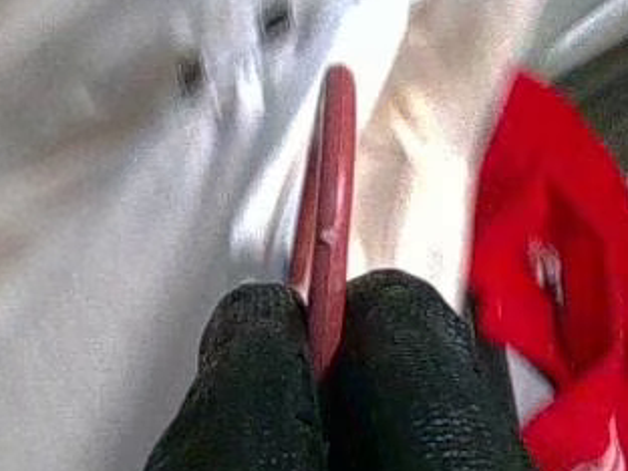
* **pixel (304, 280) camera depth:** 90mm
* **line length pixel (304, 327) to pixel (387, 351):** 11mm
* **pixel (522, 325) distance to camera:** 440mm
